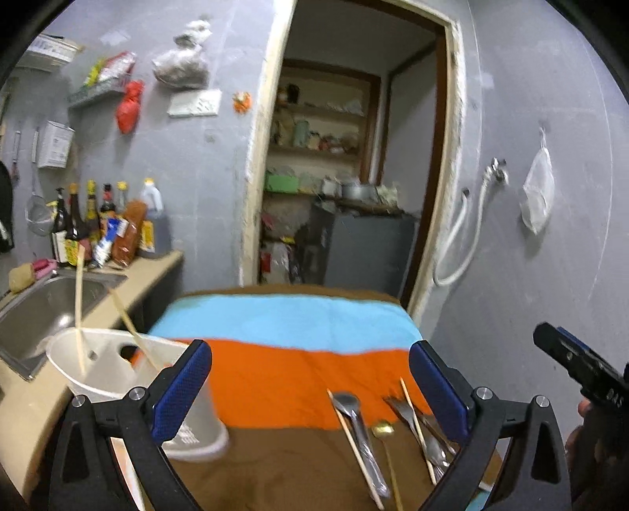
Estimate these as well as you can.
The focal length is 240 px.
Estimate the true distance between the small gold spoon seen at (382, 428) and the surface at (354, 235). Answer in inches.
Estimated: 40.2 in.
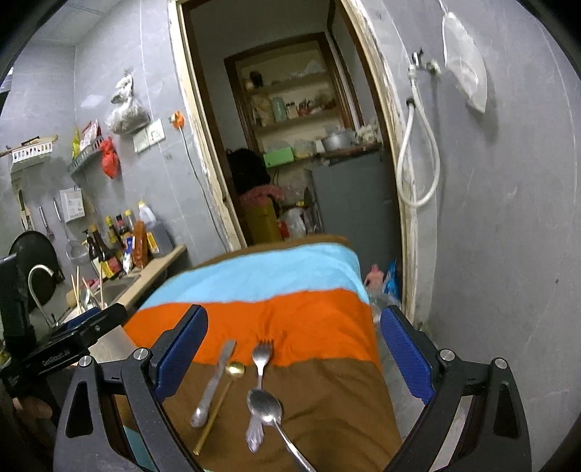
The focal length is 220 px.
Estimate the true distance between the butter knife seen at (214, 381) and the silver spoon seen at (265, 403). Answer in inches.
Estimated: 3.6 in.
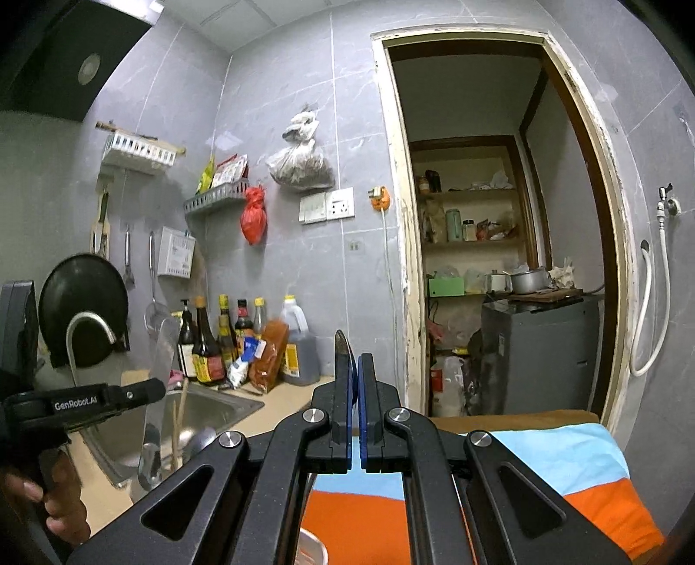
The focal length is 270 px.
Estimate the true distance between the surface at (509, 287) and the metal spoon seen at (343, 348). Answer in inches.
Estimated: 74.1 in.
